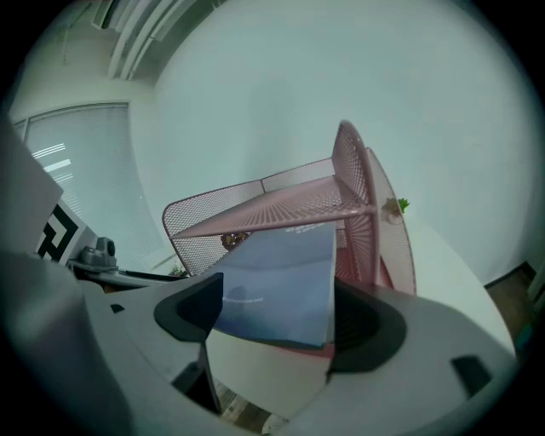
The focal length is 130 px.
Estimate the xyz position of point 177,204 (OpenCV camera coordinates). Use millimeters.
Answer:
(-146, -17, 168)

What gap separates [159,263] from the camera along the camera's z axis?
853mm

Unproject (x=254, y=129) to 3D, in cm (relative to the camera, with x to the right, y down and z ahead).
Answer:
(-9.4, -40.7, 53.9)

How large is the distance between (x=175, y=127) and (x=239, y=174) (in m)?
0.670

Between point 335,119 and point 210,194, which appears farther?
point 335,119

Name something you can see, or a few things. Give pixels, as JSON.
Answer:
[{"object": "notebook", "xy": [277, 285]}]

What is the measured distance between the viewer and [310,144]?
0.473 m

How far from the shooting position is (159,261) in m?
0.866

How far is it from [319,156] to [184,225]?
50.9 centimetres

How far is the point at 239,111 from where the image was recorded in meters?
0.528

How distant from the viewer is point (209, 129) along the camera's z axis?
1.985ft

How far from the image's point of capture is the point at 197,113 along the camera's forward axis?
606mm

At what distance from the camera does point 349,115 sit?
0.374 m

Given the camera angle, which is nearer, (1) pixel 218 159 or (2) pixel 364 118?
(2) pixel 364 118

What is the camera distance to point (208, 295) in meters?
0.064

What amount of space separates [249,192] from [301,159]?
11.77 inches

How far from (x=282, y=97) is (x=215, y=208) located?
1.839 ft

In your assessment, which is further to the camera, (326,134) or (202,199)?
(326,134)
